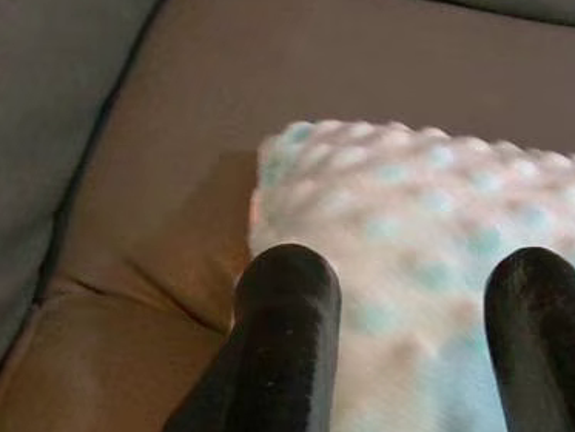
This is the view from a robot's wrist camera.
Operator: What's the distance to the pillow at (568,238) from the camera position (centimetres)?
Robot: 16.4 centimetres
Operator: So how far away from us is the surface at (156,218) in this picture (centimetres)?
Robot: 27.5 centimetres
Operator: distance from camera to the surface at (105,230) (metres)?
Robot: 0.269 metres
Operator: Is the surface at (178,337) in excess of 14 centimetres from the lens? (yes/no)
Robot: yes
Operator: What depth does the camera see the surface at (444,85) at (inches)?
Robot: 14.2 inches
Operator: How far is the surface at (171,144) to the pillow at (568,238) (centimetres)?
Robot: 19.4 centimetres
